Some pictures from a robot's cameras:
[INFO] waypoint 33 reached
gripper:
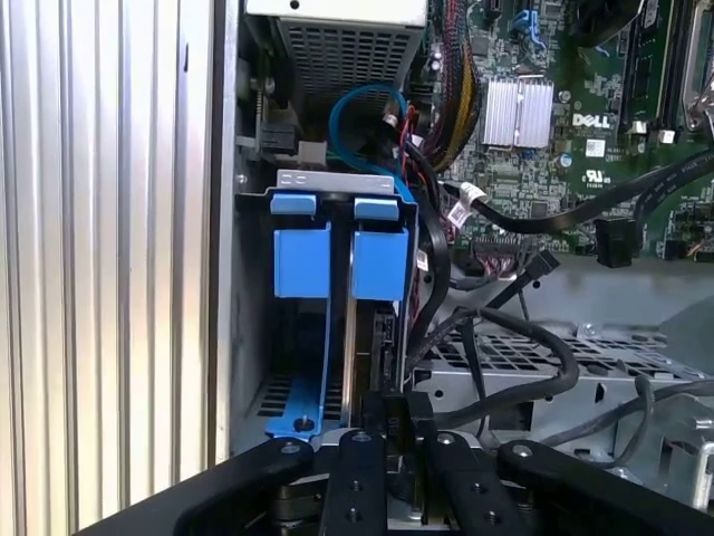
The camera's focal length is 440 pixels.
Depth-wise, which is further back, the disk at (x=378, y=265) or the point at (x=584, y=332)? The point at (x=584, y=332)
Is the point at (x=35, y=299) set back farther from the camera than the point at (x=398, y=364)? Yep
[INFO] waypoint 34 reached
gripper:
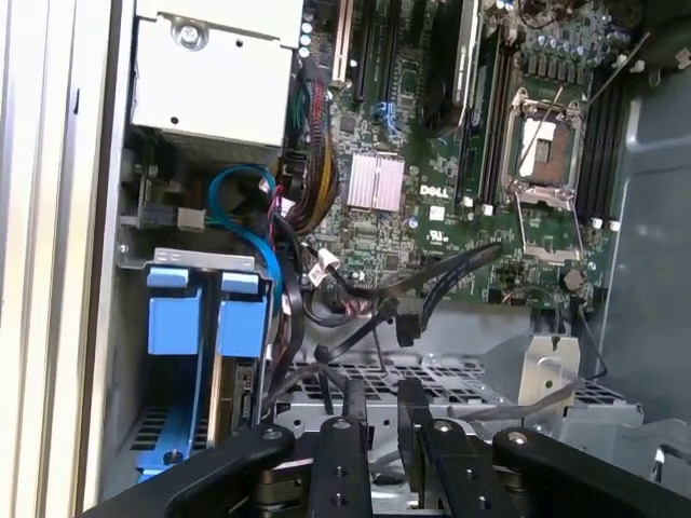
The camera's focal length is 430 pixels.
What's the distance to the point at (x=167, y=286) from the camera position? About 18.7 cm
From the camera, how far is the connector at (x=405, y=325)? About 37.0 cm
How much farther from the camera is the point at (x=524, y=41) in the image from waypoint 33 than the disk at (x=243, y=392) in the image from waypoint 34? 8.2 cm
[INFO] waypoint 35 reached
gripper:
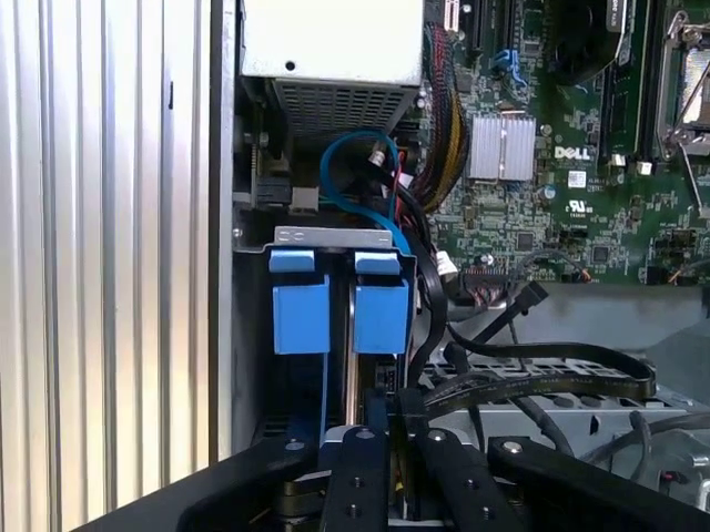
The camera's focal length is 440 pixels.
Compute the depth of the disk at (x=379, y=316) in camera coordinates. About 16.8 cm
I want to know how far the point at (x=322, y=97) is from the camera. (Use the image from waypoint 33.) About 23.6 cm
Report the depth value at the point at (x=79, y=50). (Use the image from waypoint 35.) About 29.2 cm
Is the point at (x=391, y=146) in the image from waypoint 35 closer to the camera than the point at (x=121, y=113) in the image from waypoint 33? Yep
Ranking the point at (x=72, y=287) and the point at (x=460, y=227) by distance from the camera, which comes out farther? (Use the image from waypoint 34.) The point at (x=460, y=227)
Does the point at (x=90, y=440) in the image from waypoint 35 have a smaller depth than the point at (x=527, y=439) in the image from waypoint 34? Nope
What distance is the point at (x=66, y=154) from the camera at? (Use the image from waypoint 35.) About 29.5 cm
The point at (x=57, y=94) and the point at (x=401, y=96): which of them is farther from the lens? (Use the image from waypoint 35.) The point at (x=57, y=94)
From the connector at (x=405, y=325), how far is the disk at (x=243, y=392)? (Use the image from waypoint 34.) About 19.1 cm
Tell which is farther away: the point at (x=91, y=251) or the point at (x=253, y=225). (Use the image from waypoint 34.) The point at (x=91, y=251)
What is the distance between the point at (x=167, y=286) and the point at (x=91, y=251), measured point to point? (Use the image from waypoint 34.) About 17.8 cm
